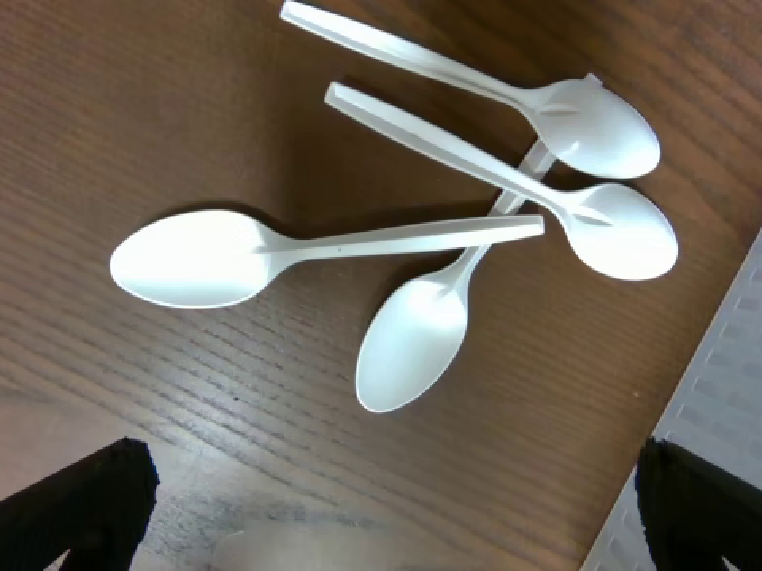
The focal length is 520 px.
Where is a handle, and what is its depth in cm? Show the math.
Position in the image: (446, 235)
Endpoints: (297, 250), (542, 225)
Apparent size = sqrt((542 - 297)^2 + (250 - 225)^2) = 246 px
Actual size ≈ 9.9 cm
Depth = focal length * actual size / apparent size = 520 * 9.9 / 246 = 20.9 cm
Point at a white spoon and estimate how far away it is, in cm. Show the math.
Position in the image: (200, 260)
Endpoints: (110, 267), (541, 231)
Apparent size = sqrt((541 - 110)^2 + (267 - 231)^2) = 433 px
Actual size ≈ 16.9 cm
Depth = focal length * actual size / apparent size = 520 * 16.9 / 433 = 20.3 cm
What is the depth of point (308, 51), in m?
0.204
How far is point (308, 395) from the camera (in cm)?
21.8
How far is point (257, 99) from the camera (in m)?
0.203
